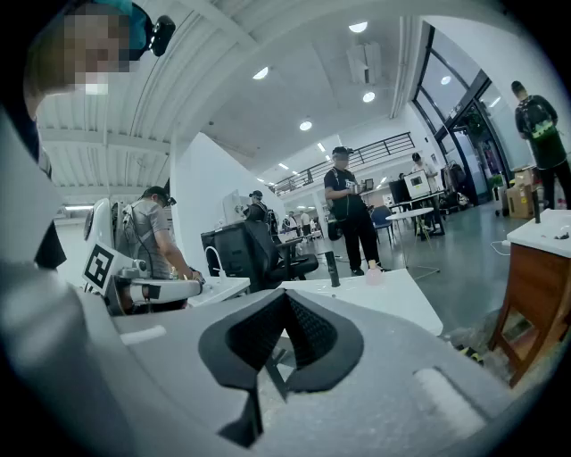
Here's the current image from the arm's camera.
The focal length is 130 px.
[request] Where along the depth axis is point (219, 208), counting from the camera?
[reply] Approx. 2.5 m.
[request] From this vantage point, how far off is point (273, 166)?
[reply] Approx. 7.5 m.
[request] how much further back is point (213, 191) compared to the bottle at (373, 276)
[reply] Approx. 2.0 m.
